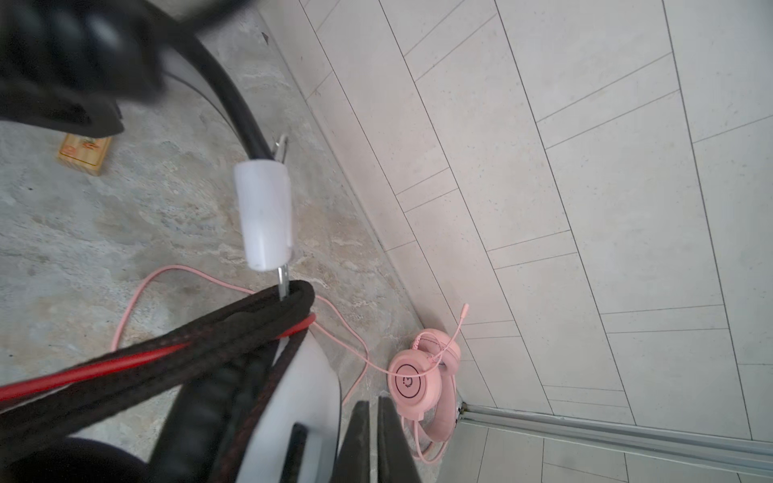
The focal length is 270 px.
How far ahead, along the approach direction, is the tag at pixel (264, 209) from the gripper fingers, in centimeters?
3.4 cm
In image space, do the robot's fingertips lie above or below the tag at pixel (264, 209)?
Below
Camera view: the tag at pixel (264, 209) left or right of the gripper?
Left
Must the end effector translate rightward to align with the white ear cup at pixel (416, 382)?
Yes
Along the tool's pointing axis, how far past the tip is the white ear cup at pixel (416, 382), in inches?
10.6 in
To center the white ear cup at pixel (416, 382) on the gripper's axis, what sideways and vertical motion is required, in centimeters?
Right: 8.0 cm and down: 30.3 cm
